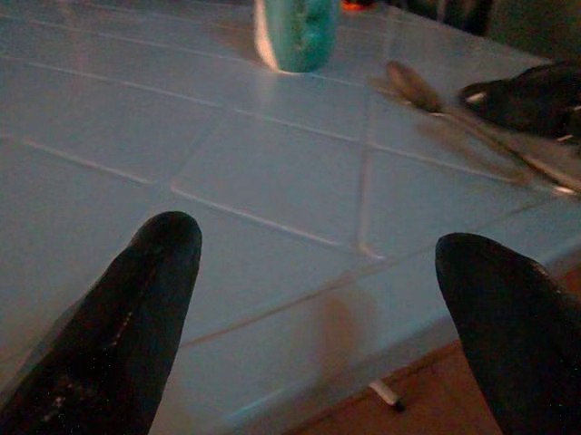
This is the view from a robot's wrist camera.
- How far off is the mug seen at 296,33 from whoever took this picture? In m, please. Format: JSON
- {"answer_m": 0.306}
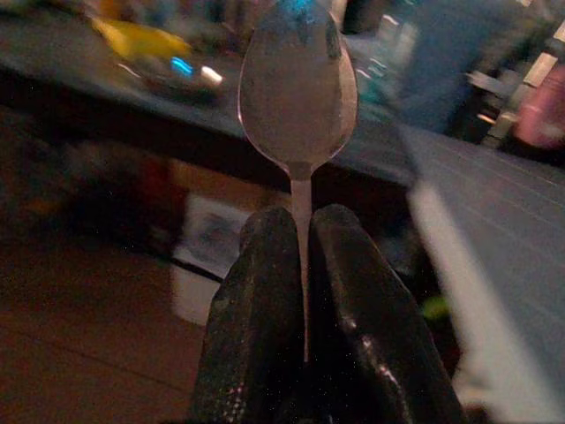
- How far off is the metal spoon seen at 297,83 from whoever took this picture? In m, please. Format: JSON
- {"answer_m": 0.115}
